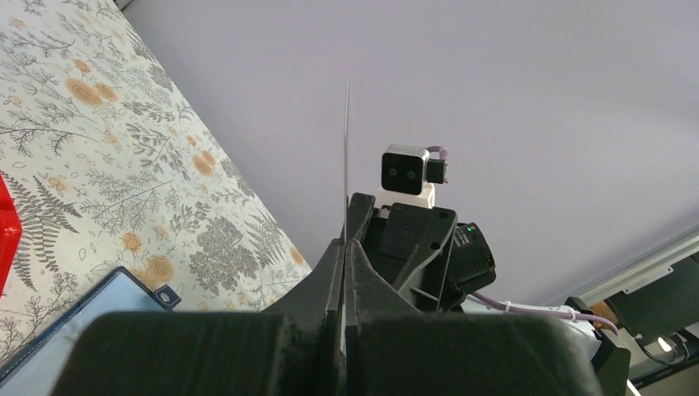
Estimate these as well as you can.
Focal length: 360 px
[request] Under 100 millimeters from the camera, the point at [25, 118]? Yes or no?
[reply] no
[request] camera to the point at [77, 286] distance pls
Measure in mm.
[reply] about 280 millimeters
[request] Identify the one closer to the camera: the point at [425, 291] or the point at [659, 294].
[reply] the point at [425, 291]
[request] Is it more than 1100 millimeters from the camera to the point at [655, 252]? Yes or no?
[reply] no
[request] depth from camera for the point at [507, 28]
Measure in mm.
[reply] about 656 millimeters
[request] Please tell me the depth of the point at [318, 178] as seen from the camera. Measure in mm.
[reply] about 741 millimeters
